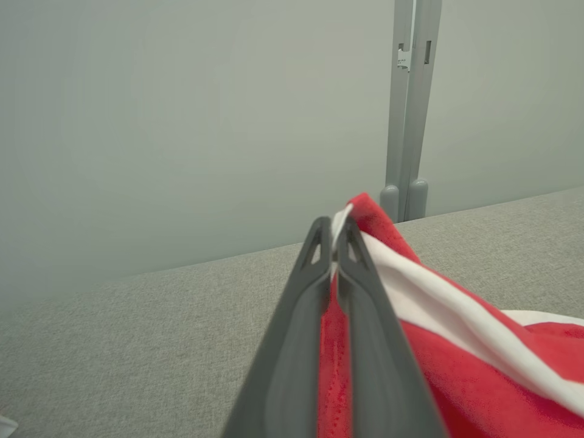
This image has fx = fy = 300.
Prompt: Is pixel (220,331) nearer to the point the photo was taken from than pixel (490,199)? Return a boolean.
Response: true

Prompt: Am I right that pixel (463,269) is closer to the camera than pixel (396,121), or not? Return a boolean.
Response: true

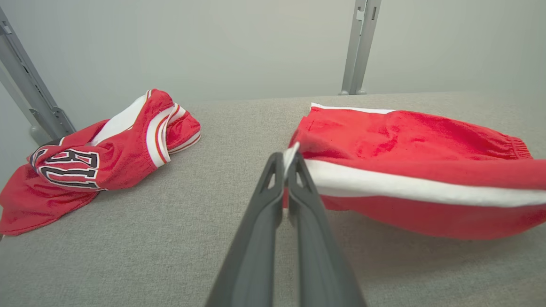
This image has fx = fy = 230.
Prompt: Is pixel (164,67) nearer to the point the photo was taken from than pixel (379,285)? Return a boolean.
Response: false

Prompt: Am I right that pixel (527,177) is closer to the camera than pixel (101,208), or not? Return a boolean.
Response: true

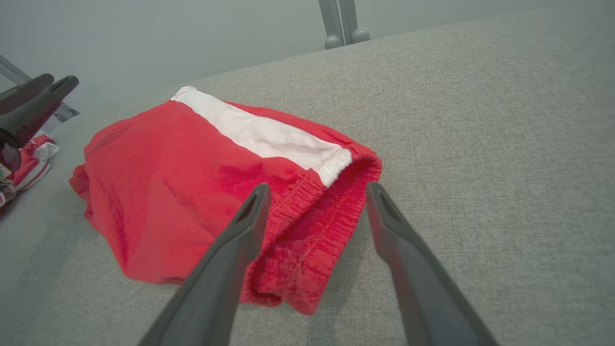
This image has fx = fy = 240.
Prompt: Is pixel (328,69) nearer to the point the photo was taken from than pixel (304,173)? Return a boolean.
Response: false

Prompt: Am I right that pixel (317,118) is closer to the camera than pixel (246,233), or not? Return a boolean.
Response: false

